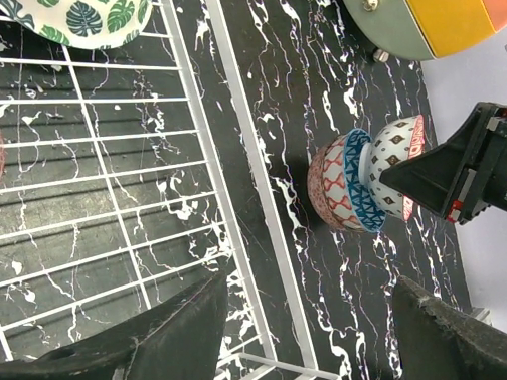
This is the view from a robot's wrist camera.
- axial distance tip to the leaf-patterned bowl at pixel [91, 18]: 18.6 cm
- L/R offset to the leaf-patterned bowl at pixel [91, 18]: Left: 14.4 cm
